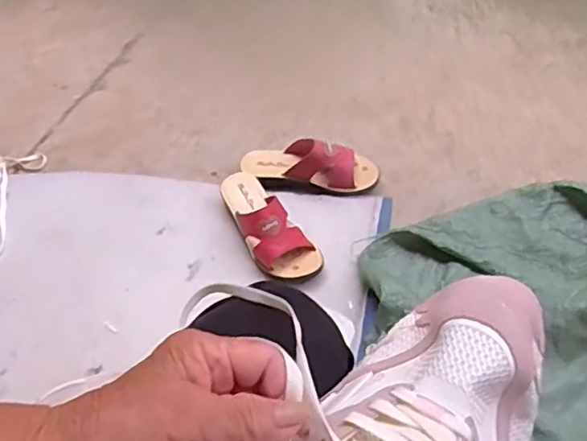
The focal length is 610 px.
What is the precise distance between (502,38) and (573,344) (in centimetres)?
68.4

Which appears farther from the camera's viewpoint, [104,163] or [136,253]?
[104,163]

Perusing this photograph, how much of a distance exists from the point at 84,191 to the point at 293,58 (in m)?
0.494

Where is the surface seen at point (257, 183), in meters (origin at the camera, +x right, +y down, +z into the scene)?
(-0.059, -0.062, 1.006)

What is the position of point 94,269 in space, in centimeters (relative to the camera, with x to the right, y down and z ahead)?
(-31.6, 7.7, 96.3)

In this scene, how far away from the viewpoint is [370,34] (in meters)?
1.246

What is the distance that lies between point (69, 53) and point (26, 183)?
1.244 feet

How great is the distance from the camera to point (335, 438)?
30.0 centimetres

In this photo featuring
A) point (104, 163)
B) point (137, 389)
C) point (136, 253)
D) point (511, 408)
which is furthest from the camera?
point (104, 163)

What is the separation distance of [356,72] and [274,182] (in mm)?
299

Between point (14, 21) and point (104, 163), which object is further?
point (14, 21)

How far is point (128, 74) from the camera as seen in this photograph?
125.9cm

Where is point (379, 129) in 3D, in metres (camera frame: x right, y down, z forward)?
(0.154, -0.163, 1.080)

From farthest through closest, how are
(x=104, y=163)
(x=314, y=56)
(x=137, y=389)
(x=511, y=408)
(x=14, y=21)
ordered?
(x=14, y=21)
(x=314, y=56)
(x=104, y=163)
(x=511, y=408)
(x=137, y=389)

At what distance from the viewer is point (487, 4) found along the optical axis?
128.6cm

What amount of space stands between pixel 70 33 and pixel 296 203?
2.383 ft

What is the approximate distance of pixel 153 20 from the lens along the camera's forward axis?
1.385m

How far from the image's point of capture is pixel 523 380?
327 mm

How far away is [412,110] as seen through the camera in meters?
1.099

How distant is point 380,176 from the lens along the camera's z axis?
102.1 centimetres

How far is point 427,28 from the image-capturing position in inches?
49.02

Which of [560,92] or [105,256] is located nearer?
[105,256]

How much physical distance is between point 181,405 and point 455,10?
4.004 ft
